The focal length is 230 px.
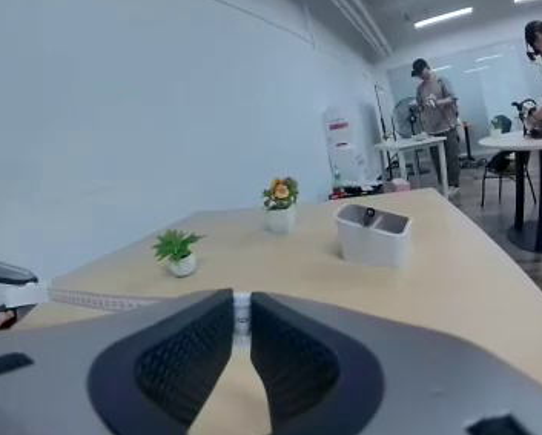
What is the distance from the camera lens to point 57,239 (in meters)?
0.688

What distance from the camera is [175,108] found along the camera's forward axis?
3.510ft

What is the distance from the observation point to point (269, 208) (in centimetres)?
64.7

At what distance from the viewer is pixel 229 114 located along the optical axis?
1.373 meters

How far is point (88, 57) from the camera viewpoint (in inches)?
26.75

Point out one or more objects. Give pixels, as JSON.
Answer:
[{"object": "tape", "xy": [125, 298]}]

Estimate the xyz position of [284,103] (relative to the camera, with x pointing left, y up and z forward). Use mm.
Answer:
(-140, 988, 1872)

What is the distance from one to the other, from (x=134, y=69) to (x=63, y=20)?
0.427 meters

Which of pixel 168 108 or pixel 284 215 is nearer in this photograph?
pixel 284 215

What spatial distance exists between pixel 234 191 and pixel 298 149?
89.5cm

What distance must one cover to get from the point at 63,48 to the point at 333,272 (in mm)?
1288

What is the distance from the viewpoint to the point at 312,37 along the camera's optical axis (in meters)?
2.434

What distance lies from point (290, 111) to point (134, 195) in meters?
1.566

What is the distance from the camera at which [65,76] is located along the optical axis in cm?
62.1

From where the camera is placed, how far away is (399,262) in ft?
1.238

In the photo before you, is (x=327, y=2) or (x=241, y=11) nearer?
(x=241, y=11)

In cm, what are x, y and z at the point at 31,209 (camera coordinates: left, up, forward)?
(88.2, -1.4, 60.2)

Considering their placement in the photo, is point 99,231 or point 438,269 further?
point 99,231
